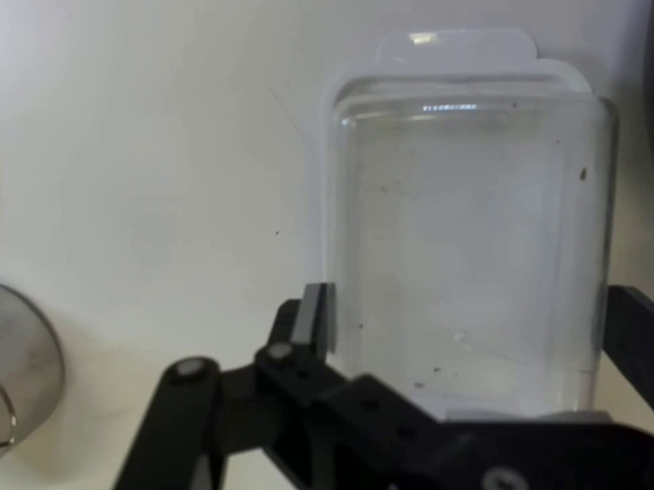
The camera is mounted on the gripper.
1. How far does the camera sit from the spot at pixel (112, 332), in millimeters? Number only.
256
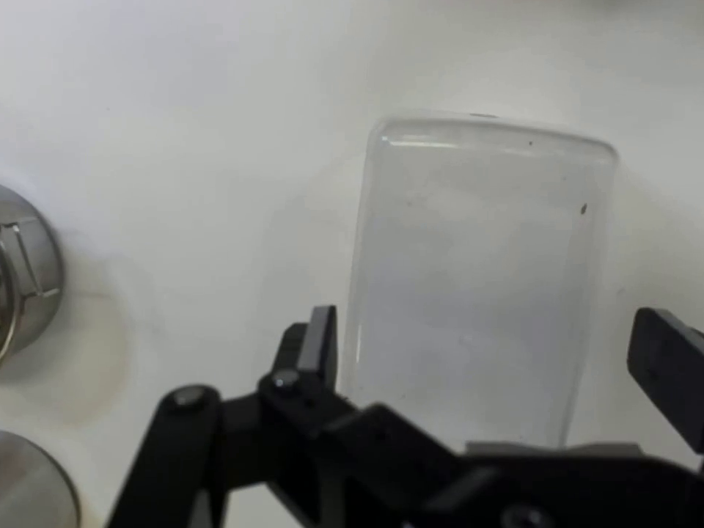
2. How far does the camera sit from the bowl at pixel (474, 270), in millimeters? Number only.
233
